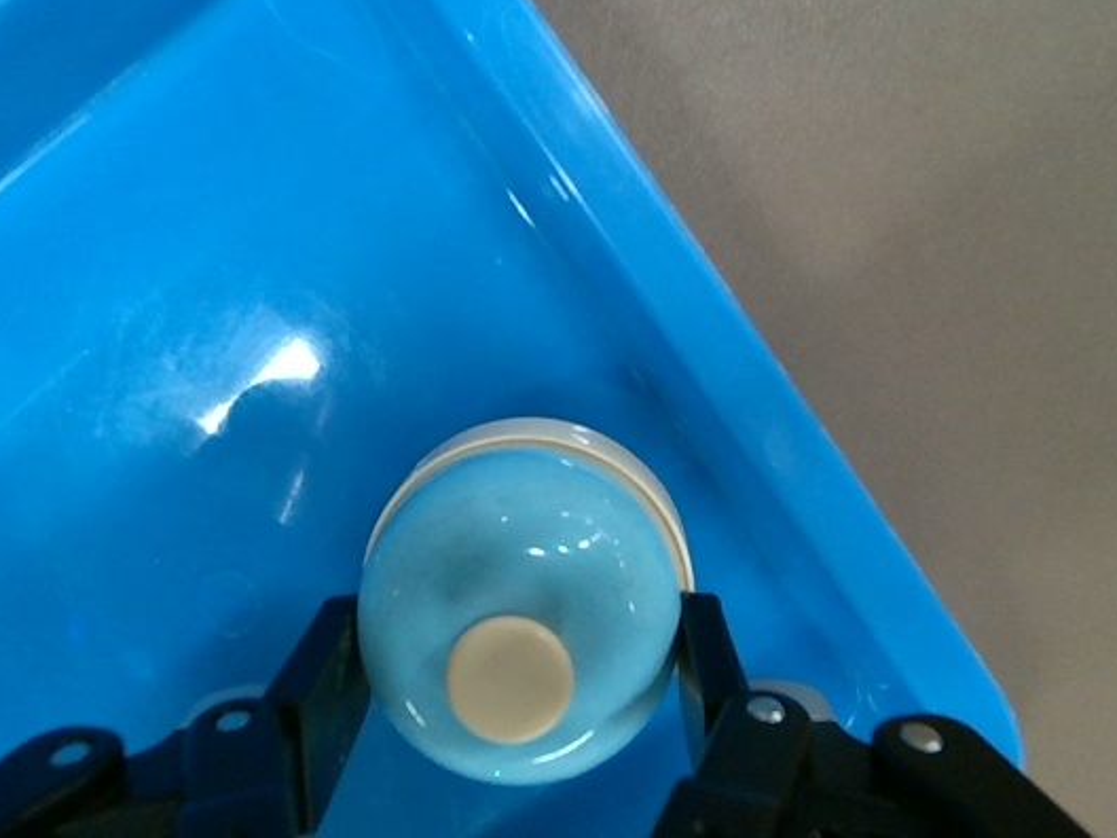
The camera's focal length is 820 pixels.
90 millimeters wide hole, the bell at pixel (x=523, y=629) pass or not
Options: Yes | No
Yes
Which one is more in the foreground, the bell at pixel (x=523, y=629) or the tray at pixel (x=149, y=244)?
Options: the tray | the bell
the bell
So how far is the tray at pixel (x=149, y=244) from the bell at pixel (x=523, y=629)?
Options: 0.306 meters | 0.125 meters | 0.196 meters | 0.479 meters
0.125 meters
